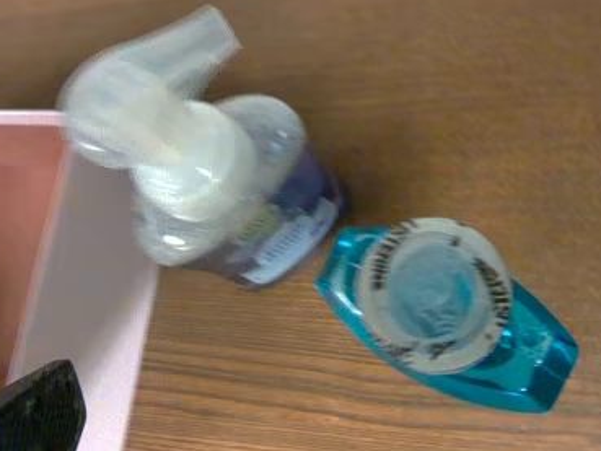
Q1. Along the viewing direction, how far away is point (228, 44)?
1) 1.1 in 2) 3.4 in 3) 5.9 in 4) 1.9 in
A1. 3) 5.9 in

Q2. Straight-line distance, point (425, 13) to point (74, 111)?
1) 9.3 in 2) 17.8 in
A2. 1) 9.3 in

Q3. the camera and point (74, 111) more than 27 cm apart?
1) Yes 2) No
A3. 2) No

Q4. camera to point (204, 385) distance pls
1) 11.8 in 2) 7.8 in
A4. 1) 11.8 in

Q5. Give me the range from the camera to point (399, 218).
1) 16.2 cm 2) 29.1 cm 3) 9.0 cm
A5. 2) 29.1 cm

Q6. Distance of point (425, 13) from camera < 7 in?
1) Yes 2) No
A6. 2) No

